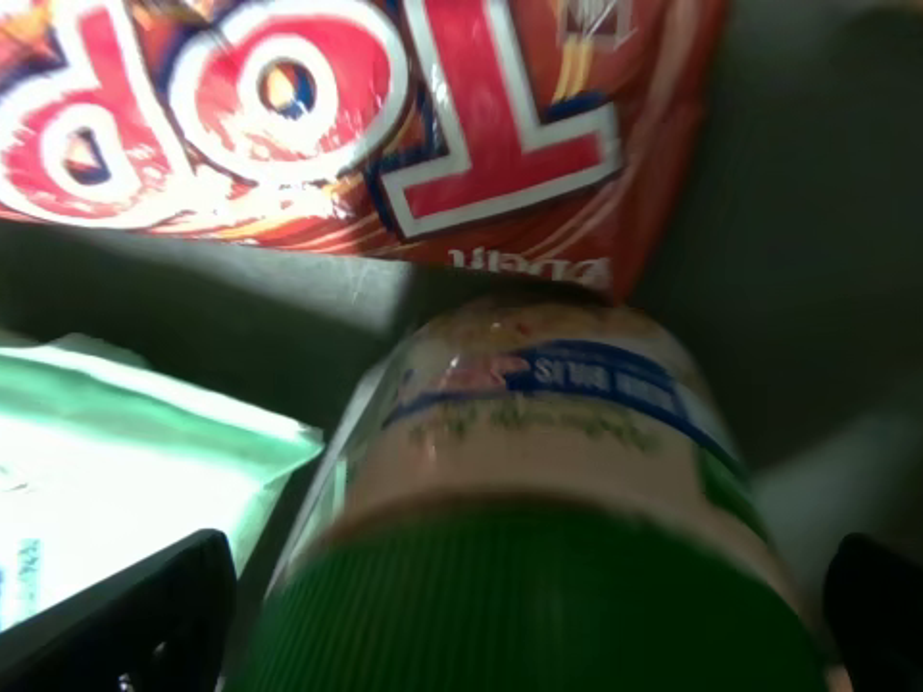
In tool terms, how much left/right and up/down until the tool tip points at the red snack bar @ (454,133) in centimetres? Roughly is fine. Return JSON. Count right and down as positive.
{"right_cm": -1, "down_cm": -6}

Find the distance between the red snack bar @ (454,133) and the camera. Answer in centimetres. Roughly is fine. Return JSON.
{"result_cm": 8}

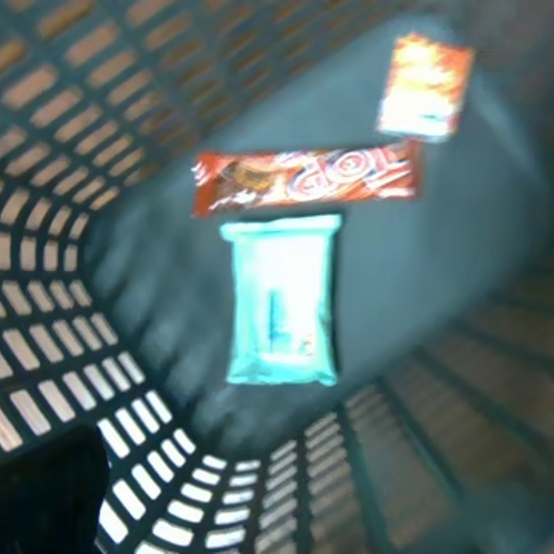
Find the distance between the red snack bar @ (246,182) and the camera. Answer in centimetres. Roughly is fine. Return JSON.
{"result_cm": 39}

